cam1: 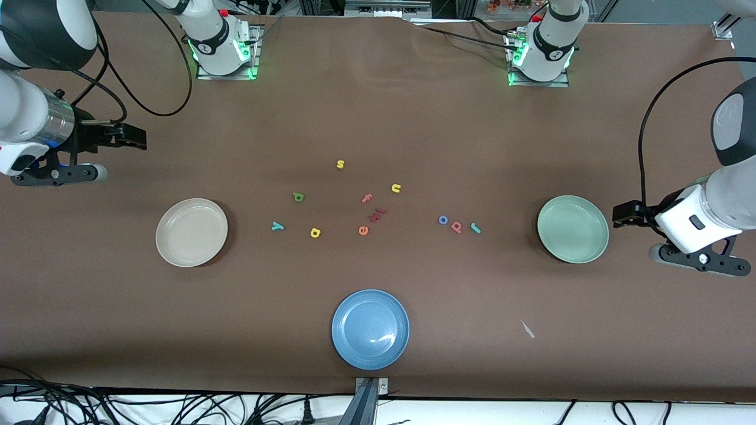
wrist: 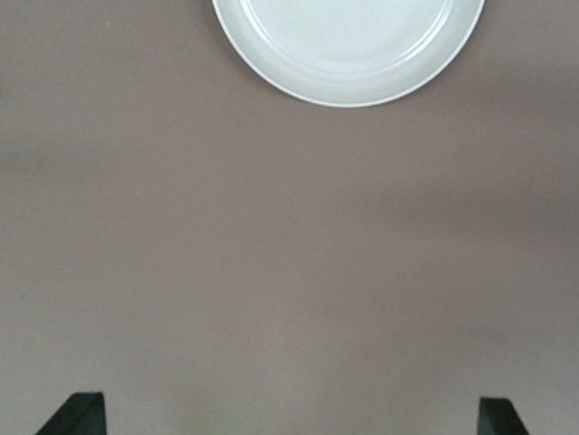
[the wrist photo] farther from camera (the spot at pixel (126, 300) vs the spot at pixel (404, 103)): The spot at pixel (126, 300)
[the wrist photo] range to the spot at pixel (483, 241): 55 cm
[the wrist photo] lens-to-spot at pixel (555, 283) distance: 56 cm
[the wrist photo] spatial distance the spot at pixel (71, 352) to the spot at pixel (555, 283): 46 cm
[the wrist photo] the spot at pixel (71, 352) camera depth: 62 cm
